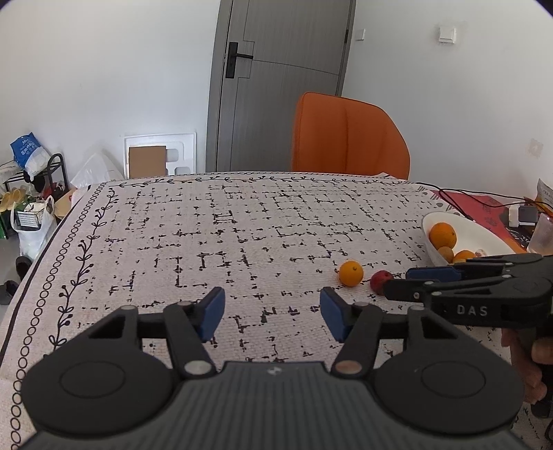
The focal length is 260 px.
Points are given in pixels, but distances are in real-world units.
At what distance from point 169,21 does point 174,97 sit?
0.498m

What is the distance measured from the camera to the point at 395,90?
112.0 centimetres

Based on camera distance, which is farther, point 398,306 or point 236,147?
point 236,147

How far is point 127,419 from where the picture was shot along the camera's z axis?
3.7cm

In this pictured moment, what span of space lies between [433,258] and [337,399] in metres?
0.269

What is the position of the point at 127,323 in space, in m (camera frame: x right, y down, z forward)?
(-0.052, 0.032, 0.075)

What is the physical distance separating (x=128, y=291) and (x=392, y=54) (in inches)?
61.30

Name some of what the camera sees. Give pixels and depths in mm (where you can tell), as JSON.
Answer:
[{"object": "plate", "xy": [484, 235], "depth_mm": 318}, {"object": "cup", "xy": [543, 235]}, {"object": "orange chair", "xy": [349, 135], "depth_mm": 785}, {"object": "red fruit", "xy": [380, 281]}]

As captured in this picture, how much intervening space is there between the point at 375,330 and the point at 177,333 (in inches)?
2.56

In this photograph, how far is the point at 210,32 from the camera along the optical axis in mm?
1139

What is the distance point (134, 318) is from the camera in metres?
0.079

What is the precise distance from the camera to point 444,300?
132 millimetres

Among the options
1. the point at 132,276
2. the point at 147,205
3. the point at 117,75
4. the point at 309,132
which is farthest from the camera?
the point at 117,75

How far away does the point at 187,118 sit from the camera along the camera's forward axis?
140.4cm

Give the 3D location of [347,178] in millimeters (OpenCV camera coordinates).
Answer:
(149, -107, 500)

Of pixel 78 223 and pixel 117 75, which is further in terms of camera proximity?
pixel 117 75

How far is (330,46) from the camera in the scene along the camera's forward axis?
1.369 m

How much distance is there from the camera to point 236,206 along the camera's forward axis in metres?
0.340
